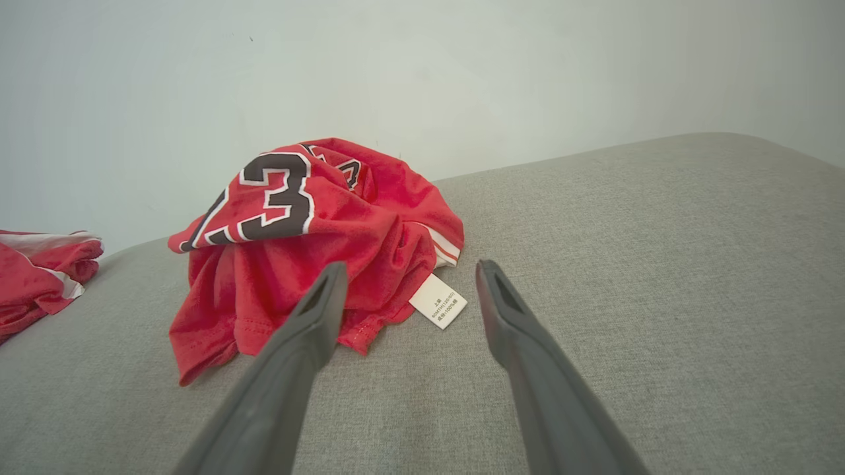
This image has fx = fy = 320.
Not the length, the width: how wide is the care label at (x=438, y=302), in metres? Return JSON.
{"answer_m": 0.033}

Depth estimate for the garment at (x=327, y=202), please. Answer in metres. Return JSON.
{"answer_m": 0.196}

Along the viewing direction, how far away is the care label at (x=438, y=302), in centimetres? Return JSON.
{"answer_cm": 22.5}

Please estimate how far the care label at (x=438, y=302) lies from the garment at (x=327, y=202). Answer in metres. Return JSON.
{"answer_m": 0.099}

